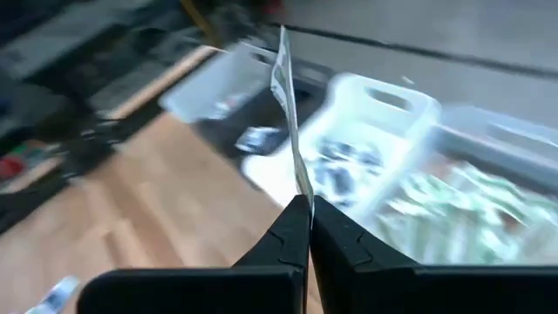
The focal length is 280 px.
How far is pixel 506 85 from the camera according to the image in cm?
143.1

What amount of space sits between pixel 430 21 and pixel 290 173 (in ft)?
7.18

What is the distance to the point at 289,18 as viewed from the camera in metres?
2.90

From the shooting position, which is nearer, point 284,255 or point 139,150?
point 284,255

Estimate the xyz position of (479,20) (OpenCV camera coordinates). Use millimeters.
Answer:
(1295, -903, 1848)

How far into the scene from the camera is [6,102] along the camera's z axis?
0.48 metres

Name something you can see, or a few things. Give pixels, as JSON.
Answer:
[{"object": "thin paper packet", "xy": [288, 113]}]

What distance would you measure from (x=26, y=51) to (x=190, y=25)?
268.8 cm

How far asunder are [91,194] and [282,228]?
0.60 metres

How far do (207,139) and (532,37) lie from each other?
2.04m

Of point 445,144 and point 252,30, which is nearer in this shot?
point 445,144

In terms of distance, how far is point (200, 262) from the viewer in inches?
14.28

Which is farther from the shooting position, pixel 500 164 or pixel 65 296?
pixel 65 296

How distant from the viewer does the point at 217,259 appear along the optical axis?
0.36 metres

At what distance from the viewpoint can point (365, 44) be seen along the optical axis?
2.11 metres

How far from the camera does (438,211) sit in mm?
246

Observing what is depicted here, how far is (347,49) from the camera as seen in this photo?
2159 mm

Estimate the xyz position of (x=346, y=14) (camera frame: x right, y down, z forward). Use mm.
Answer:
(566, -1282, 2527)
